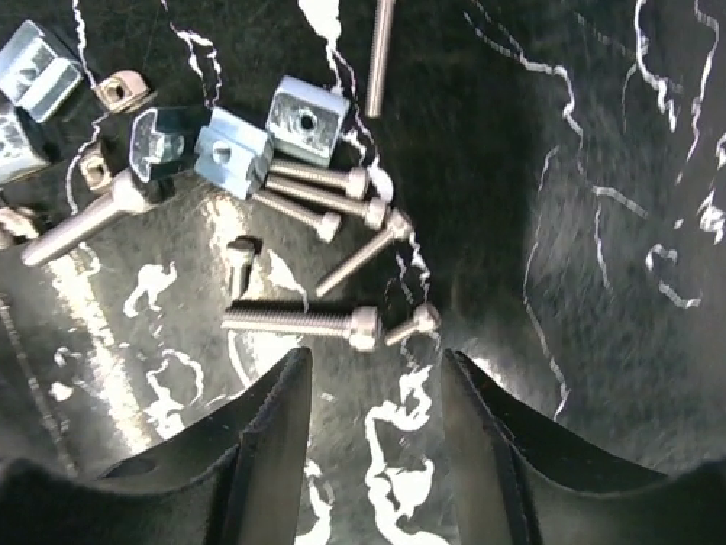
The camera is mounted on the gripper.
point (565,260) depth value (centimetres): 16.4
depth reading for point (367,5) (centimetres): 15.1
line length point (181,5) to the short screw at (415,325) (centimetres): 11.0
point (638,439) to the long screw at (300,321) straight line (centimetres): 11.5
depth reading for the short screw at (415,325) (centimetres): 17.0
depth of the long screw at (300,321) (centimetres): 17.8
range to point (181,5) (centimetres): 15.6
Euclidean point (68,419)–point (367,5) (centimetres): 16.7
